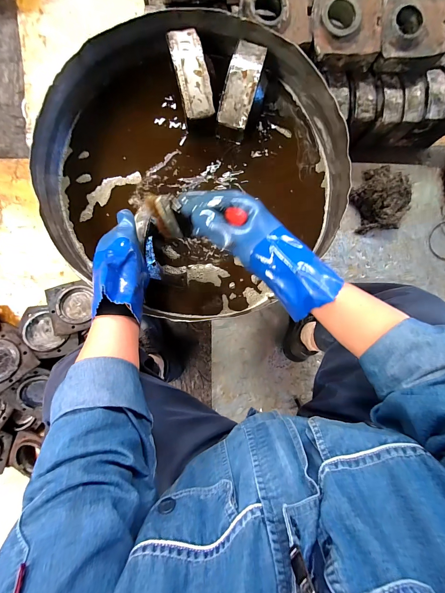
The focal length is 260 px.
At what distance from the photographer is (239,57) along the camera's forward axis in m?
0.475

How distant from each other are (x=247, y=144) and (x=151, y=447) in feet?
1.873

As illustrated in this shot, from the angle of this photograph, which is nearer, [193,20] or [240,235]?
[240,235]

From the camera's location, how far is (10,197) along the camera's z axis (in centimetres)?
81.0

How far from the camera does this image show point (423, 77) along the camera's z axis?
69.7cm

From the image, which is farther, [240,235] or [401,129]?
[401,129]

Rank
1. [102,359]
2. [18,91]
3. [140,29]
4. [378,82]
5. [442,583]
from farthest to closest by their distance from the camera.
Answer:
[18,91] > [378,82] > [140,29] > [102,359] > [442,583]

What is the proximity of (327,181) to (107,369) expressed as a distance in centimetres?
54.4

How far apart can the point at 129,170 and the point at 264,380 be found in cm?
67.8

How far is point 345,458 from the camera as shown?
0.783 feet

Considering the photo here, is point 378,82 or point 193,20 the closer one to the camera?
point 193,20

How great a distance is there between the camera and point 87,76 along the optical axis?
0.494 metres

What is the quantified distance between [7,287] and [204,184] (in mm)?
689

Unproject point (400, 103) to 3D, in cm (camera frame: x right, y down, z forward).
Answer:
(48.4, -52.6, 69.2)

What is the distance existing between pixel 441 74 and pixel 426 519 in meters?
1.031

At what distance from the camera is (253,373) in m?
0.830

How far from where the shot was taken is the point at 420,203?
80.8cm

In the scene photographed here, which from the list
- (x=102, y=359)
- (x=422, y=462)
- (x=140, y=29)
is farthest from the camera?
(x=140, y=29)

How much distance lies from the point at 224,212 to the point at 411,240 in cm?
77.0

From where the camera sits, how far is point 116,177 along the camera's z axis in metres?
0.536

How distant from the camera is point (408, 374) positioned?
282 mm

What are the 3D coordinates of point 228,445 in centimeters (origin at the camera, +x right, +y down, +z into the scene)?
(0.8, 18.2, 32.8)

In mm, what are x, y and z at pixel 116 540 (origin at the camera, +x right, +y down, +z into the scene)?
(-82, 190, 213)
